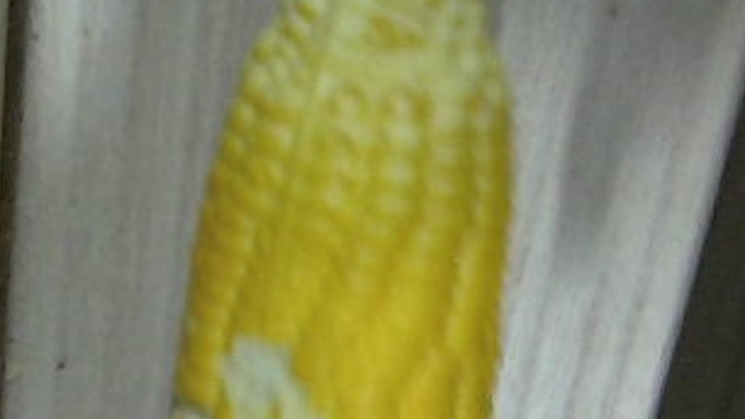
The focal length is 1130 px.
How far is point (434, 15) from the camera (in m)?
0.137
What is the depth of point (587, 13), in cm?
18.6
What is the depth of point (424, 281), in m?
0.138
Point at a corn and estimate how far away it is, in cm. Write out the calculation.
Pixel: (337, 366)
Opposite edges: (192, 266), (498, 296)
Size in the image = sqrt((498 - 192)**2 + (296 - 266)**2) = 307 px
Physical size ~ 3.9 cm
Depth = focal length * physical size / size in the image = 1130 * 3.9 / 307 = 14.4 cm
